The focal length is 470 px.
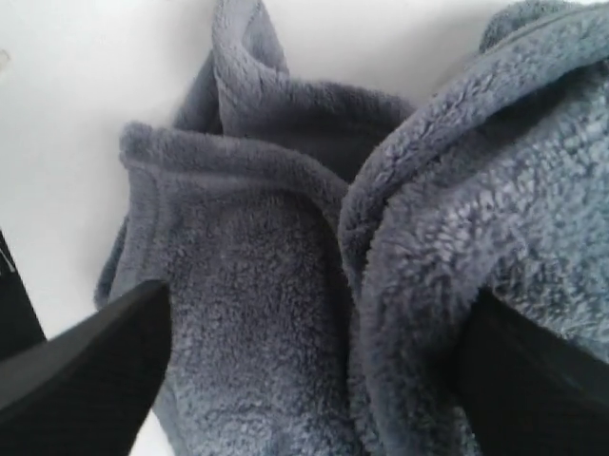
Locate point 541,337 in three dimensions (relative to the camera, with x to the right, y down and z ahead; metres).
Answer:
(0.042, 0.023, 0.083)

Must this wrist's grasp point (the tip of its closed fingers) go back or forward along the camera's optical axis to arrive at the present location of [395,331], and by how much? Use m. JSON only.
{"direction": "back", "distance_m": 0.025}

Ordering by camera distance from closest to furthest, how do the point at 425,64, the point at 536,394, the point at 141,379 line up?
the point at 536,394 < the point at 141,379 < the point at 425,64

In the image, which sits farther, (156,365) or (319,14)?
(319,14)

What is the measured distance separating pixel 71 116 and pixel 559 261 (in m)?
0.228

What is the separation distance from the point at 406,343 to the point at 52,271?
0.206 m

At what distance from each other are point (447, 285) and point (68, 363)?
68 mm

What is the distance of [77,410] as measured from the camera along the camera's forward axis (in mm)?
63

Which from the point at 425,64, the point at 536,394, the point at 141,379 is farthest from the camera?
the point at 425,64

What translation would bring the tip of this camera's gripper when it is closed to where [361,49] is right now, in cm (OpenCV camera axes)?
(2.5, -10.7, 9.6)

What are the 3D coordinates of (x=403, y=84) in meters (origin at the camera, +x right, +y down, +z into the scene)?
(0.045, -0.057, 0.212)

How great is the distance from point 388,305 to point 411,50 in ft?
0.497

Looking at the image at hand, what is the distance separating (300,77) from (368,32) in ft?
0.121

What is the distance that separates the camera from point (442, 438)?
0.100m

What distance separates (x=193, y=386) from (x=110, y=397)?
0.064m

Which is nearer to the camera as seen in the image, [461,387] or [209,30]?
[461,387]

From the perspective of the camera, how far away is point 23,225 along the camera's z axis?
0.243 metres

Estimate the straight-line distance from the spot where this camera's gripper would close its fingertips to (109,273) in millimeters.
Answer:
143

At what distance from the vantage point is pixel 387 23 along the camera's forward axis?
0.703 ft

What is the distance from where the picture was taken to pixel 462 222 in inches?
3.59

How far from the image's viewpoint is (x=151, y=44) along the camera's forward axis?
23.3 cm

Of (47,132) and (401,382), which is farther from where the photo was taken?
(47,132)

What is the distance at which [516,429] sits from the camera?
7.3 cm

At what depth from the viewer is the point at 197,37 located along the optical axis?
0.752 feet

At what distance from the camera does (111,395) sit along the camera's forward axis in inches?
3.09

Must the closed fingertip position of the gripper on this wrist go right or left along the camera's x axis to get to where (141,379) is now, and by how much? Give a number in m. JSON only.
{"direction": "left", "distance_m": 0.033}

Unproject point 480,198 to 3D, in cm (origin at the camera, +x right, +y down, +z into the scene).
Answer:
(3.4, -0.2, 9.1)
